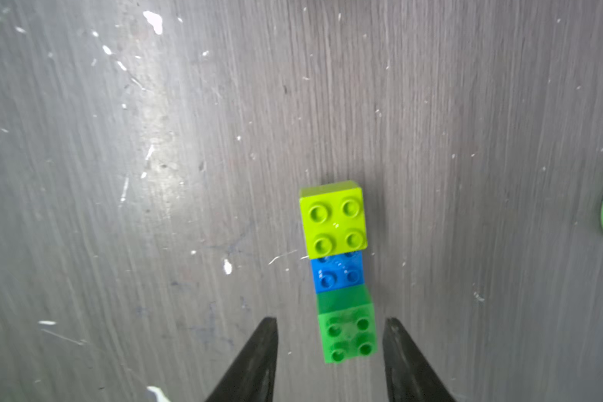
Measured at the fingertips, my distance to the dark green brick at (348, 334) is 5.6 cm.
Measured at the fingertips, my distance to the wide blue brick at (338, 273) is 5.8 cm.
